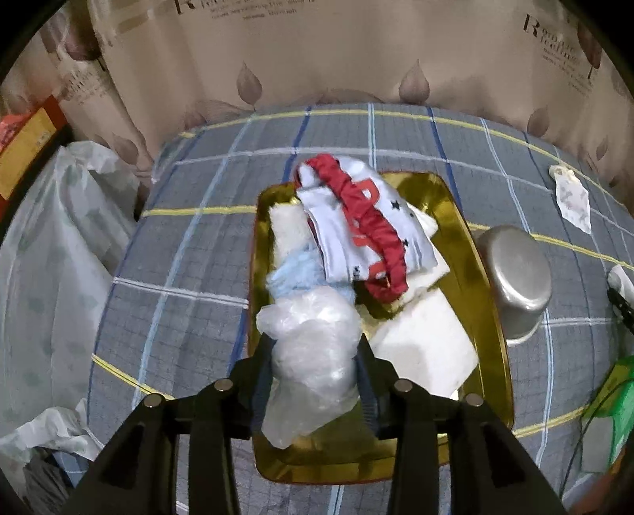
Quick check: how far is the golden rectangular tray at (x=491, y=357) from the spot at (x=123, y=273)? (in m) 0.401
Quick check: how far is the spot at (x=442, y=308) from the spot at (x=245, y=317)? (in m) 0.160
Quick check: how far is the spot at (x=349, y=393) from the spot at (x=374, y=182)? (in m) 0.151
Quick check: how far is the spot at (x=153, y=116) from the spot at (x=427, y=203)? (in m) 0.475
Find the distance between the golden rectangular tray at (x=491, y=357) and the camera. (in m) 0.134
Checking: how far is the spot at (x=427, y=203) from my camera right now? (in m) 0.221
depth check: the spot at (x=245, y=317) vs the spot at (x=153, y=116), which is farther spot at (x=153, y=116)
